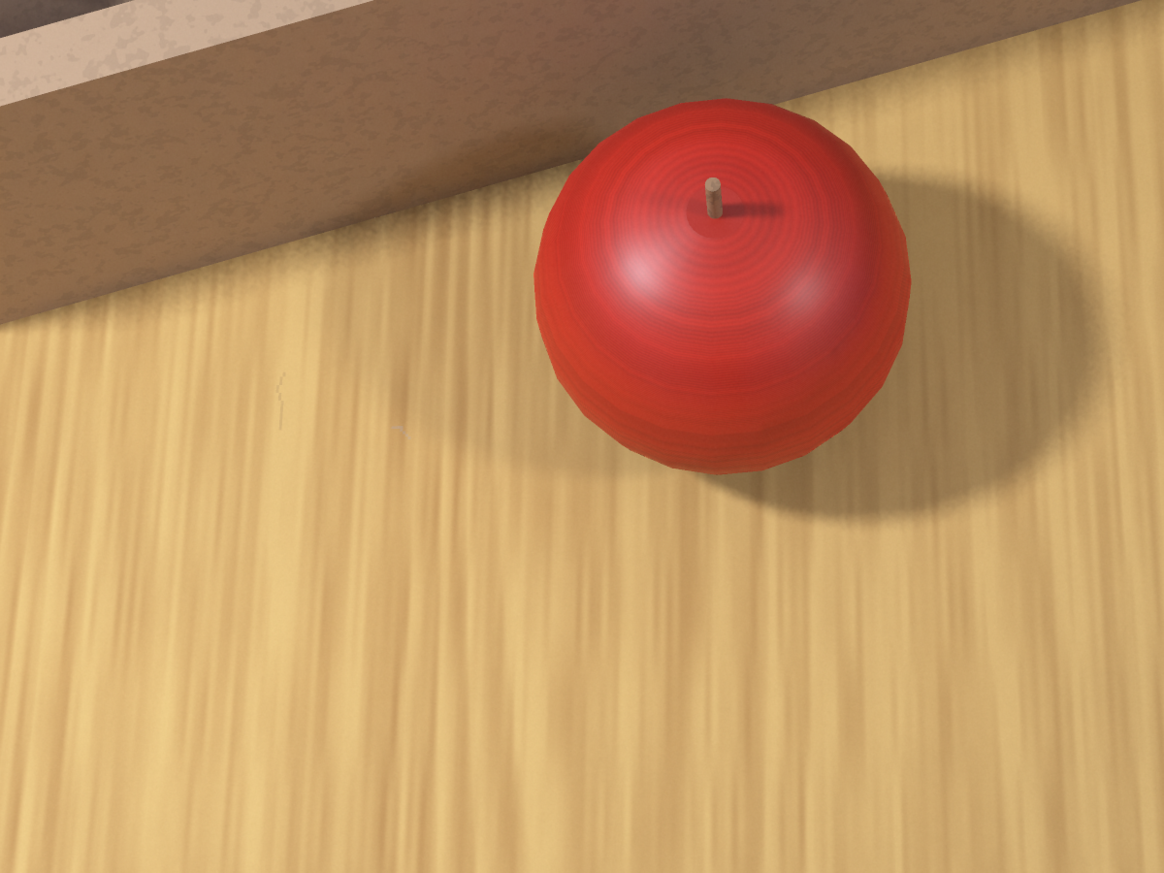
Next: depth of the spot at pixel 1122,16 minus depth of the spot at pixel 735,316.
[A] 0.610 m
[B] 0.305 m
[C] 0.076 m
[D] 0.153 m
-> [C]
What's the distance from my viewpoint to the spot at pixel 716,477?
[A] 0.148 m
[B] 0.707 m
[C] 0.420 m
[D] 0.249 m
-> [C]
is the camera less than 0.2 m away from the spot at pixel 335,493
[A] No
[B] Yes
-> [A]
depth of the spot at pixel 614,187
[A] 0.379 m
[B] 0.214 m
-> [A]
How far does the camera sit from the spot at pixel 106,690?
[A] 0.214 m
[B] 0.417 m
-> [B]
